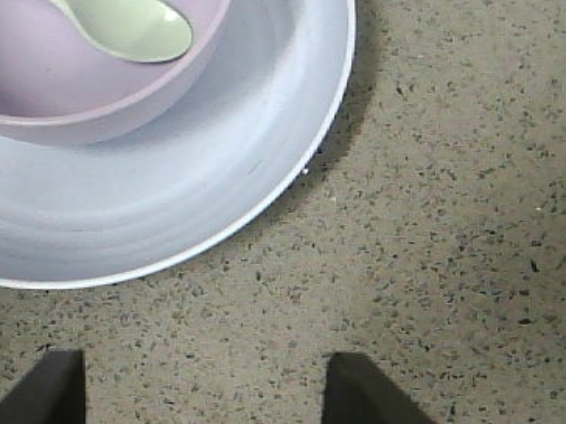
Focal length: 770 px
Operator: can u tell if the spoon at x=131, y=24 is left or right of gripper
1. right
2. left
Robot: 2
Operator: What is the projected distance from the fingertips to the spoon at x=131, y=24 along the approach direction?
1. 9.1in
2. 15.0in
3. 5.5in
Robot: 1
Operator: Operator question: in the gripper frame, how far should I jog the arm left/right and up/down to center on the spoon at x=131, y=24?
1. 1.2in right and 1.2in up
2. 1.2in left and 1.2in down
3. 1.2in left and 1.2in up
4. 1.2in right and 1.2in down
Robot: 3
